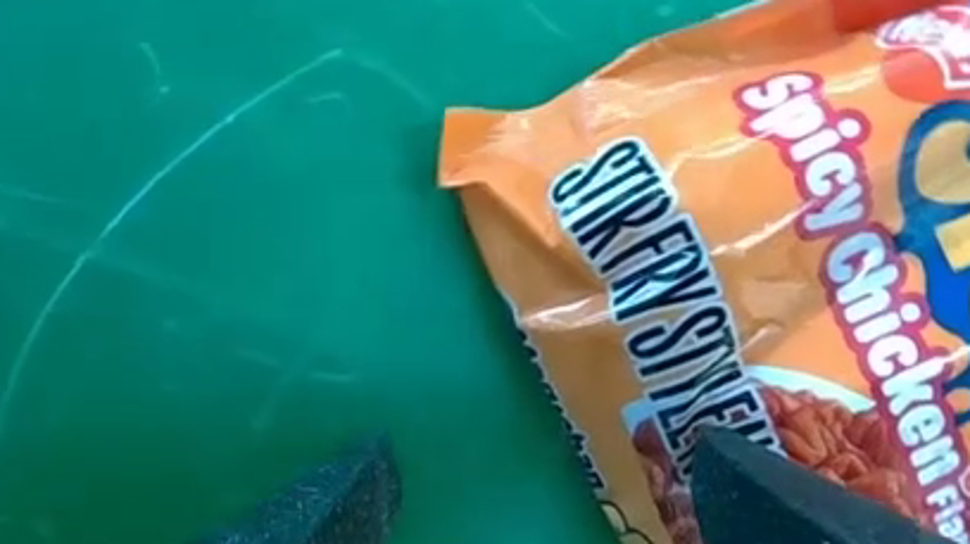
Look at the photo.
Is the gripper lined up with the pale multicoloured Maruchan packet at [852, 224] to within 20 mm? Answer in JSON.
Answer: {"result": false}
